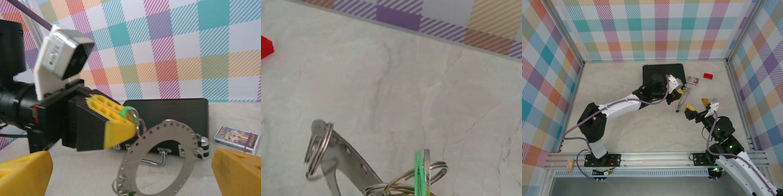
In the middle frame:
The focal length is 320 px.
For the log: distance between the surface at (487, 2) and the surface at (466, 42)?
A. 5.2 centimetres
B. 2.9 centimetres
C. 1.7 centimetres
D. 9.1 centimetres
D. 9.1 centimetres

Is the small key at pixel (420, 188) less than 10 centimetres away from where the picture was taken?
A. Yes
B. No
A. Yes

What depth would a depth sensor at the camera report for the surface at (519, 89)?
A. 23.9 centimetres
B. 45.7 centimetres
B. 45.7 centimetres

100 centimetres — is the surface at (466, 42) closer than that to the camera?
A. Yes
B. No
A. Yes

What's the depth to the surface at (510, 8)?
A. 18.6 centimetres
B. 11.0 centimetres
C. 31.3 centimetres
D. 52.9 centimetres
D. 52.9 centimetres

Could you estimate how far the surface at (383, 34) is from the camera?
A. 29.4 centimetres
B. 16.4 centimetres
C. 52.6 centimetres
C. 52.6 centimetres

